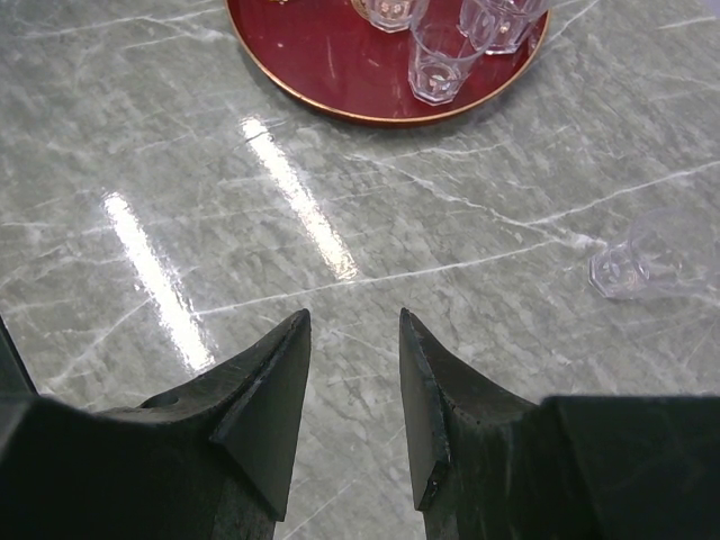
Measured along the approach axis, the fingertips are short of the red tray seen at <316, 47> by 33.4 cm.
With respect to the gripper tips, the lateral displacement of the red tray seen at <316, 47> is 4.5 cm to the left.
